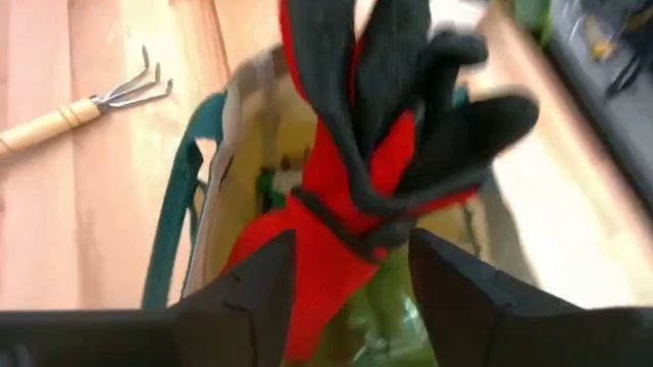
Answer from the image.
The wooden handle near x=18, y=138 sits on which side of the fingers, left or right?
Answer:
Left, judging by the image.
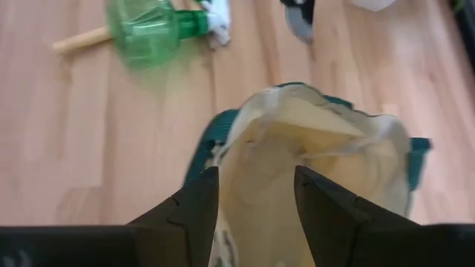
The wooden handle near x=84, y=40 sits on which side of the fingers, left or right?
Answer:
Left, judging by the image.
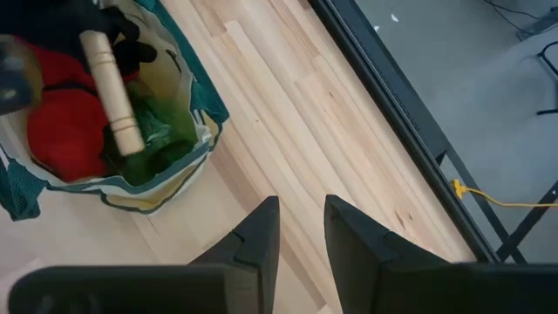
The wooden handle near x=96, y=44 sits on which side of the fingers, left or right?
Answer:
Left, judging by the image.
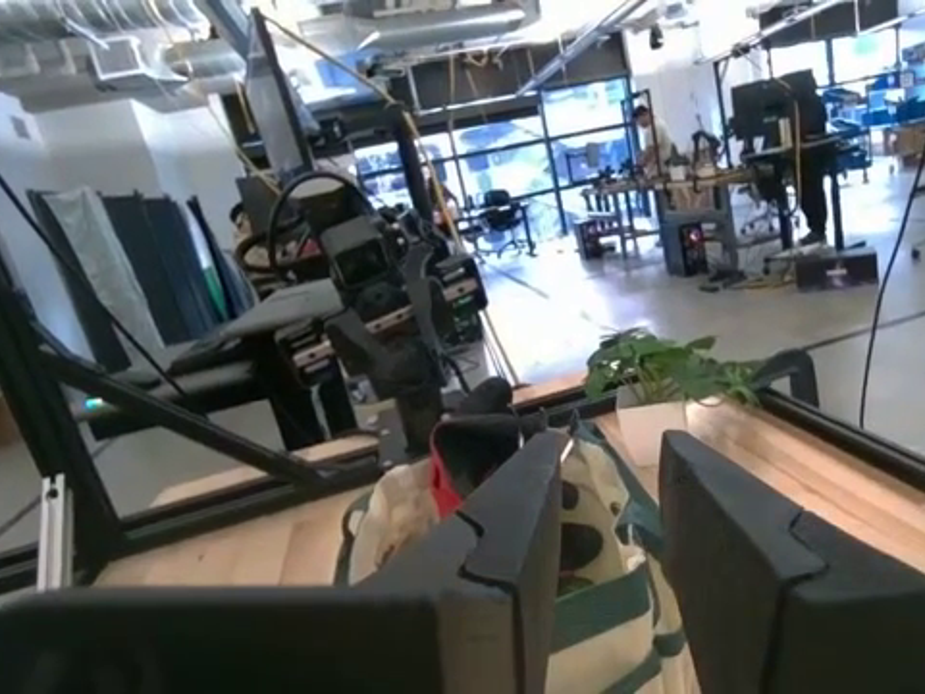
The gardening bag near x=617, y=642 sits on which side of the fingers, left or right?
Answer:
Right, judging by the image.
